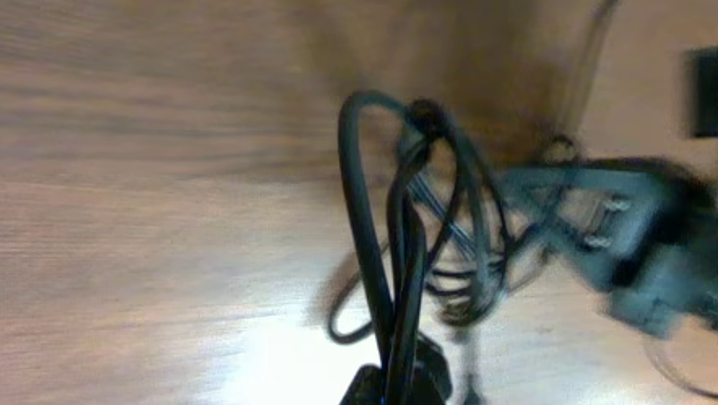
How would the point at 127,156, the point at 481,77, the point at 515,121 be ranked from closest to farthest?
the point at 127,156, the point at 481,77, the point at 515,121

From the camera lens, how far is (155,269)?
21.4cm

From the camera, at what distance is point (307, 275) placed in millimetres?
251

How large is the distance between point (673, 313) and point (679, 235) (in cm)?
3.6

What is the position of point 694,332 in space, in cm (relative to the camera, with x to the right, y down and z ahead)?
(35.2, 13.7, 52.1)

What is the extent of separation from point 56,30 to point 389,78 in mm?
131

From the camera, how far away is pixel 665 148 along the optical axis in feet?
1.294

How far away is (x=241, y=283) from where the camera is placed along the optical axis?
235mm

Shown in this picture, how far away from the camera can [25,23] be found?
0.173m

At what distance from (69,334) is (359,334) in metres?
0.131

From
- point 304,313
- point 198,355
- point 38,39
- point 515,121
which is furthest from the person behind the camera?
point 515,121

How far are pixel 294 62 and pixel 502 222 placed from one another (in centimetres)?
15.1

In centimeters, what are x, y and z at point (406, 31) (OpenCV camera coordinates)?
(2.3, -7.9, 24.5)

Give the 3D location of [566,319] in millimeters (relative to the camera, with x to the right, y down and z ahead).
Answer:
(155, 87, 381)

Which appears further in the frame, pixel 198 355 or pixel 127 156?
pixel 198 355

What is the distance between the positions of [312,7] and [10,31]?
0.104 meters

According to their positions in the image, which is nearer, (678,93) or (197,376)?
(197,376)

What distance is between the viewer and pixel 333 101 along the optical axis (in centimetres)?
23.5

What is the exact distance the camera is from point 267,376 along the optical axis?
0.834ft

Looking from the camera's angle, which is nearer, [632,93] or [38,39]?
[38,39]

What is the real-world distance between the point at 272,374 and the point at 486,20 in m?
0.206

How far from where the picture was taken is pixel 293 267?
24.6 centimetres

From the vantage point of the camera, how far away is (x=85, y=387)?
8.34 inches
